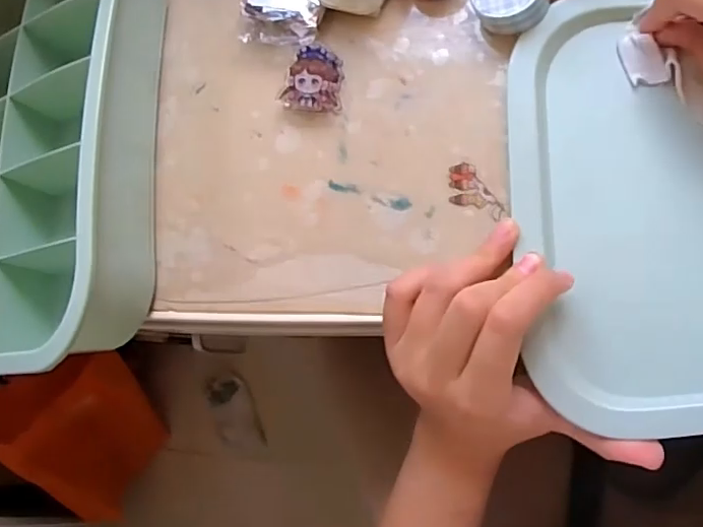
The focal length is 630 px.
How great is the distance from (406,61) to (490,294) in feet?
0.497

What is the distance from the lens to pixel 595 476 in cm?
49.8

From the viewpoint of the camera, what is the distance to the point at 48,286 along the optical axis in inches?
15.29

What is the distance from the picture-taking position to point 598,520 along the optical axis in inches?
17.28

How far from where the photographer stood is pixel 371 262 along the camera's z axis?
0.328 meters

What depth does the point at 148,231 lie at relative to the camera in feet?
1.224

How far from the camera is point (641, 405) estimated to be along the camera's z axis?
26.5 cm

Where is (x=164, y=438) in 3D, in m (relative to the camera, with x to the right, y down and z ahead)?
(-0.381, 0.334, 1.149)

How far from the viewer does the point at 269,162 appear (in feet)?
1.182

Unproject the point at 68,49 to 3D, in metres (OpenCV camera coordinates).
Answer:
(-0.212, -0.138, 0.395)

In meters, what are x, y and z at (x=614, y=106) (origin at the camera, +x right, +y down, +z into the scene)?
(0.133, -0.081, 0.293)

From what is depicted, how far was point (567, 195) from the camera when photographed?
29.6 cm

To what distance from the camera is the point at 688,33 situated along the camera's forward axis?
0.265m
